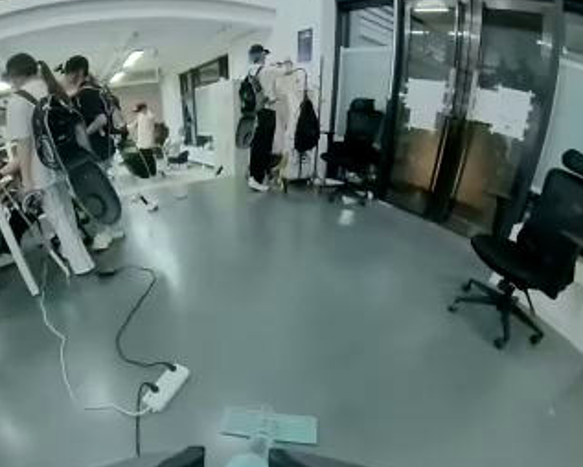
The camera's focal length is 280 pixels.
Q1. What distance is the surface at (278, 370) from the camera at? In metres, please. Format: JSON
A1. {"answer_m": 1.126}

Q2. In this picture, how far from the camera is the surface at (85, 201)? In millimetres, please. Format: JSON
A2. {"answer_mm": 1549}

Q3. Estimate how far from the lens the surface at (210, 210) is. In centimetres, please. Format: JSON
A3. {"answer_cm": 289.5}

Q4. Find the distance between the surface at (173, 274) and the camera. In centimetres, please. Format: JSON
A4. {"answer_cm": 174.8}

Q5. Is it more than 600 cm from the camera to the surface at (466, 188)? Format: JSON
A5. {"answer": false}

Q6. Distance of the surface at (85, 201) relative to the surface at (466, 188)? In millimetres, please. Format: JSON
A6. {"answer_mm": 3434}

